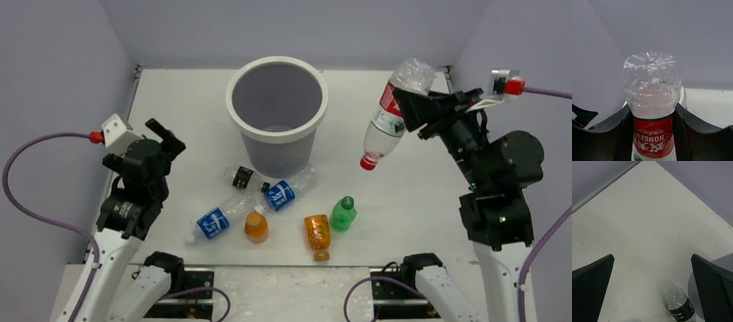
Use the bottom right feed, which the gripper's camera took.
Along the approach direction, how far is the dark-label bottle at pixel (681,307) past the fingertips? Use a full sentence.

The forward offset of the dark-label bottle at pixel (681,307) from the gripper's fingertips along the gripper's pointing direction is 18 mm.

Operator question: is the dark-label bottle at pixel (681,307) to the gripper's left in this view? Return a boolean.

False

